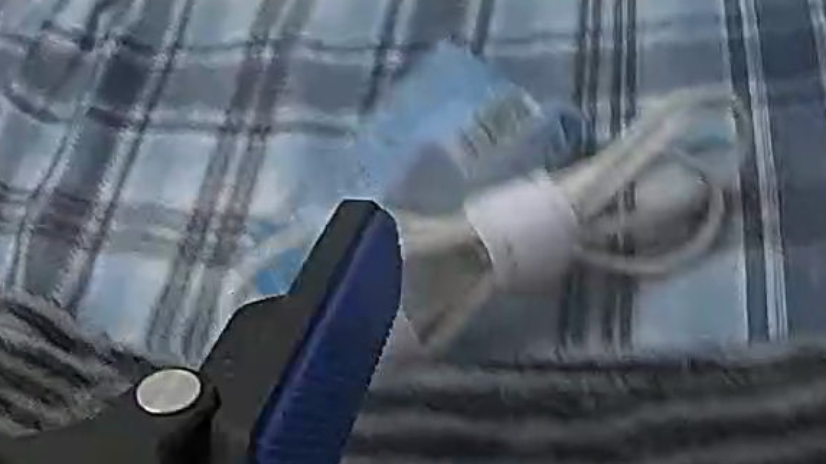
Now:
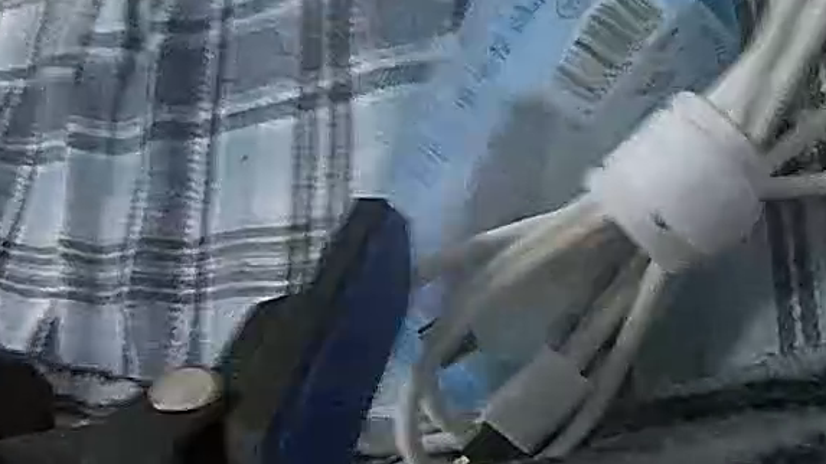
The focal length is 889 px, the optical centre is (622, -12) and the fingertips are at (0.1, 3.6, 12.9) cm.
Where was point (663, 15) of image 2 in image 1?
[537, 122]
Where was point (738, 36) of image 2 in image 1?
[573, 159]
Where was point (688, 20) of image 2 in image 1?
[548, 133]
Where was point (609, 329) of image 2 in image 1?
[438, 314]
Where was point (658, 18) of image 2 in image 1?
[532, 122]
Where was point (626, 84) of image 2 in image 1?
[498, 161]
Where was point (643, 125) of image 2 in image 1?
[511, 188]
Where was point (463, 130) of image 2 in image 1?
[376, 160]
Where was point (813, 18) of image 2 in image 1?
[640, 156]
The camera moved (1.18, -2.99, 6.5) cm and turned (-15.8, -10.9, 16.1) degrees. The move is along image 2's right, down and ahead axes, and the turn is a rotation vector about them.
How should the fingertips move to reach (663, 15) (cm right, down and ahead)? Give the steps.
Match in image 1: (537, 122)
Lens distortion: small
Without the rotation = (537, 122) rotated by (15.8, 10.9, -16.1) degrees = (711, -128)
Shift in y = -128 - 15 = -143 px
Pixels from centre = -128 - (-12) = -116 px
Depth = (focal length * move down - pixels from centre * move ahead) / shift = (889 * (-2.99) - (-116) * 6.5) / (-143) = (-2658.11 - (-754)) / (-143) = -1904.11 / (-143) = 13.3 cm
Right of the camera = (x - centre x) * depth / focal length = (663 - 622) * 13.3 / 889 = 0.6 cm
Down from the camera = (y - centre y) * depth / focal length = (15 - (-12)) * 13.3 / 889 = 0.4 cm
Offset = (right, down, depth) - fingertips = (0.6, 0.4, 13.3) - (0.1, 3.6, 12.9) = (0.5, -3.2, 0.4) cm
Would closing now pinch that exact spot? no
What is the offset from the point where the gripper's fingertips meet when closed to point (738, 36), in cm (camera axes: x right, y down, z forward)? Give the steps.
Match in image 1: (573, 159)
Lens distortion: small
Without the rotation = (573, 159) rotated by (15.8, 10.9, -16.1) degrees = (756, -102)
Shift in y = -102 - 36 = -138 px
Pixels from centre = -102 - (-12) = -90 px
Depth = (focal length * move down - pixels from centre * move ahead) / shift = (889 * (-2.99) - (-90) * 6.5) / (-138) = (-2658.11 - (-585)) / (-138) = -2073.11 / (-138) = 15.0 cm
Right of the camera = (x - centre x) * depth / focal length = (738 - 622) * 15.0 / 889 = 2.0 cm
Down from the camera = (y - centre y) * depth / focal length = (36 - (-12)) * 15.0 / 889 = 0.8 cm
Offset = (right, down, depth) - fingertips = (2.0, 0.8, 15.0) - (0.1, 3.6, 12.9) = (1.9, -2.8, 2.1) cm
Would closing now pinch that exact spot? no
